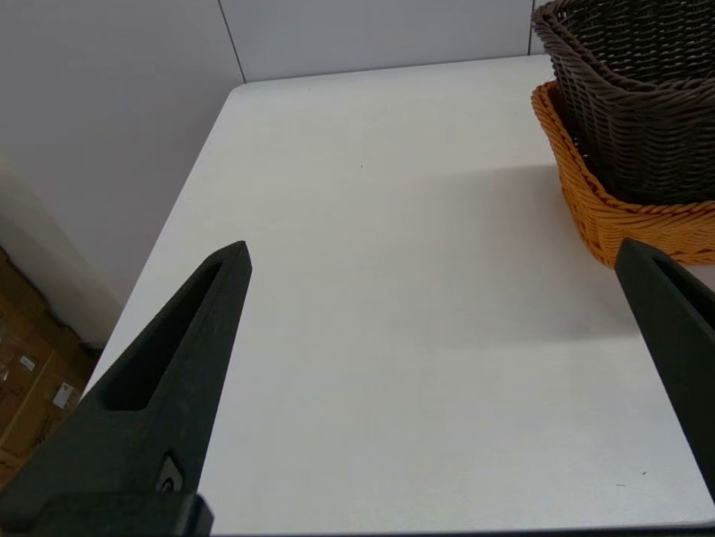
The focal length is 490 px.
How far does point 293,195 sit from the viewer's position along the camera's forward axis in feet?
1.620

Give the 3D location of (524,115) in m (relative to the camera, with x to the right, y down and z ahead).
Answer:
(0.195, -0.178, 0.553)

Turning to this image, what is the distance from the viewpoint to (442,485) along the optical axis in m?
0.275

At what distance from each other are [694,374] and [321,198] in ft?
1.376

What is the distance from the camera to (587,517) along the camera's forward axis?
0.821 feet

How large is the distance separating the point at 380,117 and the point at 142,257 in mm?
510

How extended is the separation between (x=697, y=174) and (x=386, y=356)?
240 millimetres

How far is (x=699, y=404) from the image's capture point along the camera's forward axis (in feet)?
0.275

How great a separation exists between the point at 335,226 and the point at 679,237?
0.912 ft

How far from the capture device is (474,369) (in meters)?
0.326

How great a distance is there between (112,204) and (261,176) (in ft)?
1.258

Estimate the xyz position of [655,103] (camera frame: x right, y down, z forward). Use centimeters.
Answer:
(17.2, -9.6, 26.7)

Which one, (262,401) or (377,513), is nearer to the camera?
(377,513)

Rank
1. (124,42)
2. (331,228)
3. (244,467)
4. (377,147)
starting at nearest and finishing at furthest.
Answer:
(244,467)
(331,228)
(377,147)
(124,42)

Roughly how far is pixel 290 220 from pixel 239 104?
0.871ft

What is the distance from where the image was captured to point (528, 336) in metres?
0.337

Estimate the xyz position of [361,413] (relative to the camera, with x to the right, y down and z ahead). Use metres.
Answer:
(0.003, 0.094, 0.315)

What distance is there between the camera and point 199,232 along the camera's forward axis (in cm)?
46.9

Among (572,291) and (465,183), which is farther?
(465,183)

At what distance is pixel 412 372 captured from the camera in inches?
13.02

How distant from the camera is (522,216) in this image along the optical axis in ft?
1.412

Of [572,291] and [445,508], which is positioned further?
[572,291]

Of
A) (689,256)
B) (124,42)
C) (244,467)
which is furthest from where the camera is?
(124,42)
